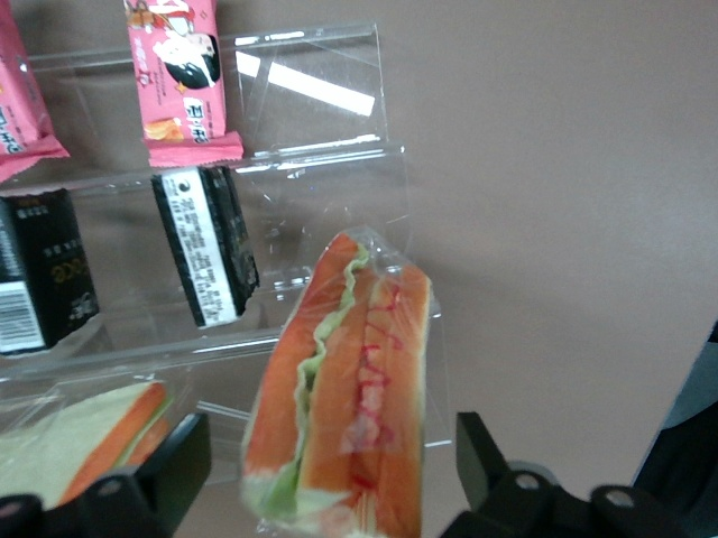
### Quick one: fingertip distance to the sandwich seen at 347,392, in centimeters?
3.5 cm

